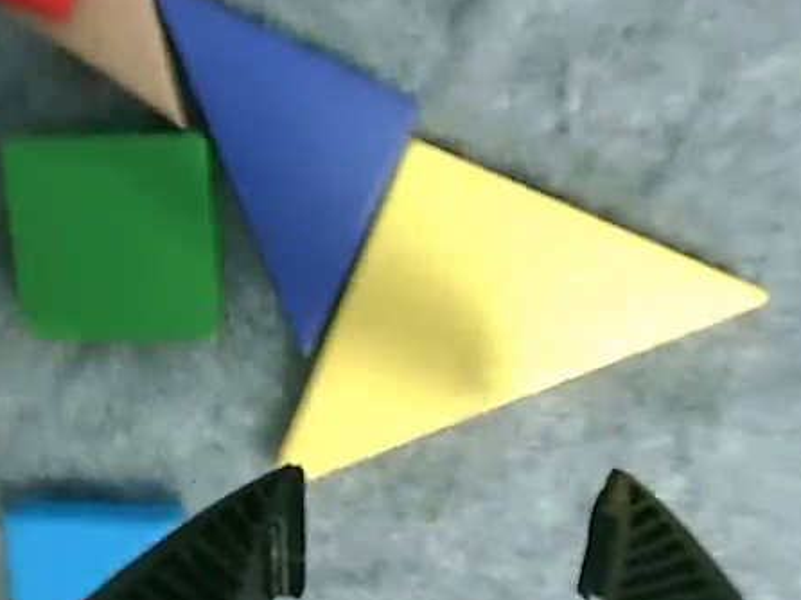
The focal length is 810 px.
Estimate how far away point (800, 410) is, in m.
0.158
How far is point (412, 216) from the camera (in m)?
0.144
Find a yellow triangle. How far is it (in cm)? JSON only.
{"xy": [492, 293], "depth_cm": 14.6}
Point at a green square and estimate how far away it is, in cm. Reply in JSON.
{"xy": [110, 212], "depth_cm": 14.3}
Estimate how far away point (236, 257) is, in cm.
15.4
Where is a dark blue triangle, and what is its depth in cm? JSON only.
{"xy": [309, 133], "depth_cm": 13.9}
